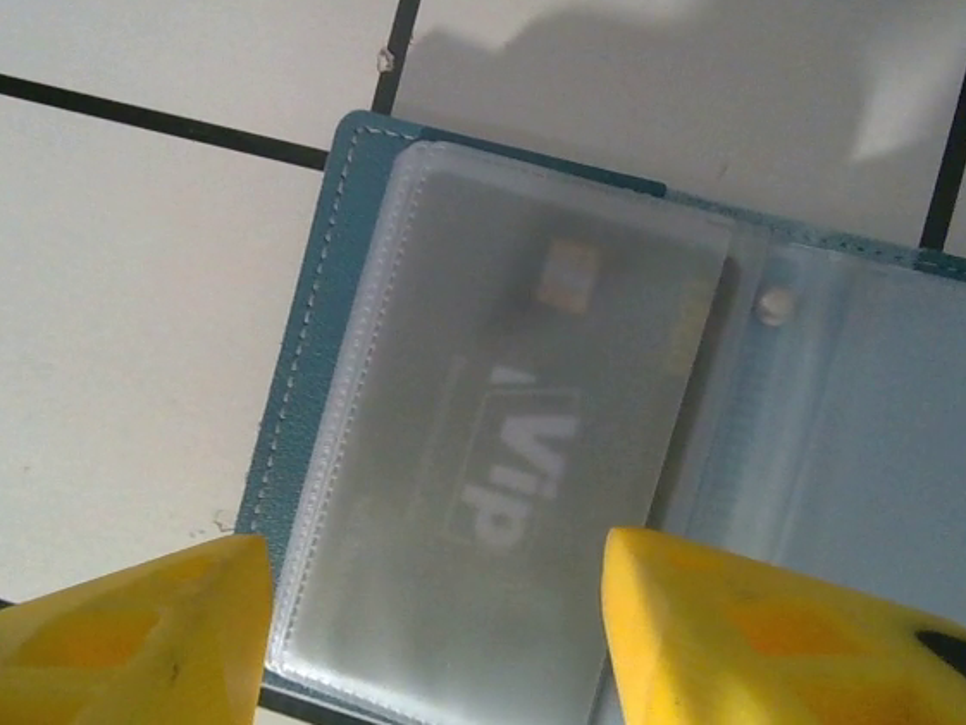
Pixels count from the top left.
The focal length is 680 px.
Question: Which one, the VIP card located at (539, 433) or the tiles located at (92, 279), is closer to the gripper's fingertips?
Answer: The VIP card.

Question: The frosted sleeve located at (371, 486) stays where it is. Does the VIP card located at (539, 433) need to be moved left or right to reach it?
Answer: Left.

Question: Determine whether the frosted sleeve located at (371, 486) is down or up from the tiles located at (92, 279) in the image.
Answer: Down.

